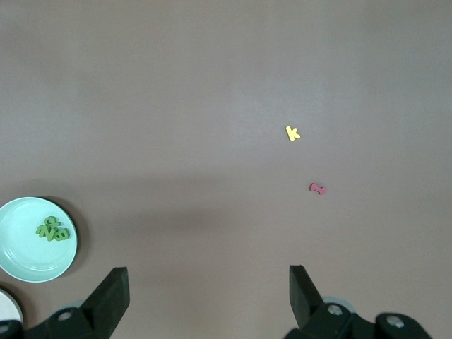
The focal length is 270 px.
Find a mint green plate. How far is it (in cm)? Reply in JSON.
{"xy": [33, 259], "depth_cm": 63.6}
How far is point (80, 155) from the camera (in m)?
0.615
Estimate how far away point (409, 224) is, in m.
0.618
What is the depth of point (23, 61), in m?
0.594
